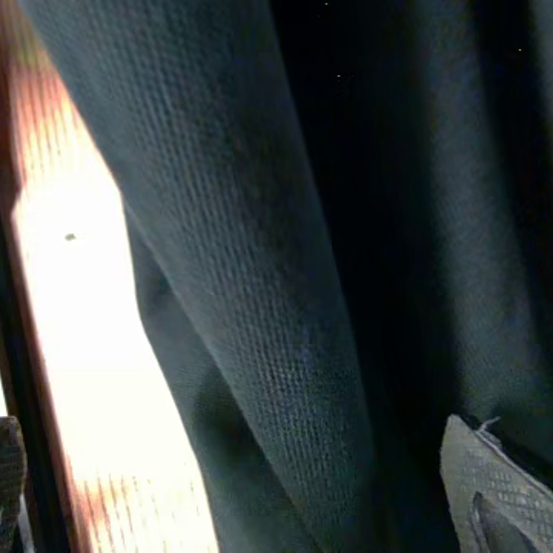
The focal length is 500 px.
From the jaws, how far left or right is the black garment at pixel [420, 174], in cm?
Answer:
Just about 6.4 cm right.
